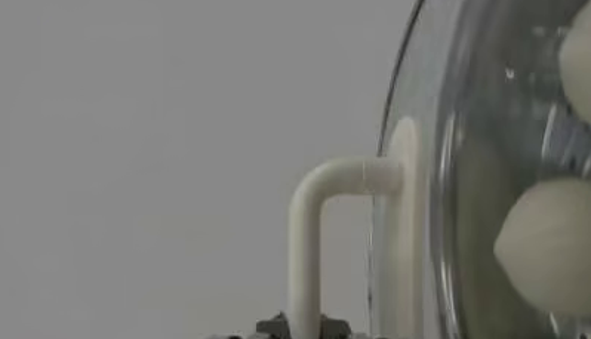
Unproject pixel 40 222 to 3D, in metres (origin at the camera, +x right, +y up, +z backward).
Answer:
(-0.280, -0.058, -0.523)

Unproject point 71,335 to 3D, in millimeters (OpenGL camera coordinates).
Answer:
(-243, -180, -509)

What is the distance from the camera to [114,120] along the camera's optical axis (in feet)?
1.799

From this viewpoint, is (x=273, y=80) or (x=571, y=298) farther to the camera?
(x=273, y=80)

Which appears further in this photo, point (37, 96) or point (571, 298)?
point (37, 96)

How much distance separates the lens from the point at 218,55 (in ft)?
1.839

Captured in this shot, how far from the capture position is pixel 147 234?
53.5cm

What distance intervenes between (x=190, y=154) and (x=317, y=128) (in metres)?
0.148

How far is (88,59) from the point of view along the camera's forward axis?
0.538 m

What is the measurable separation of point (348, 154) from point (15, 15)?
0.399m

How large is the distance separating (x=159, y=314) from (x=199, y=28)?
32.2 cm

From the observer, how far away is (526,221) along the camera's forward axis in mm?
260

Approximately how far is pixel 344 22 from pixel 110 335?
43.5cm

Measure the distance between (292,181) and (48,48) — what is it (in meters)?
0.305

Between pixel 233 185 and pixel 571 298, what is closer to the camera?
pixel 571 298

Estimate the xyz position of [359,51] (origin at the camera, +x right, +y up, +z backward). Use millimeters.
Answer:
(72, 134, -570)

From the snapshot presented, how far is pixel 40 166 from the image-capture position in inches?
20.62

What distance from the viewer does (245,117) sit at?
0.561 meters

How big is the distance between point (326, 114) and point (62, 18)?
1.018 ft

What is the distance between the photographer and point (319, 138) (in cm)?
56.3

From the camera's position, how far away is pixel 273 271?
535 millimetres
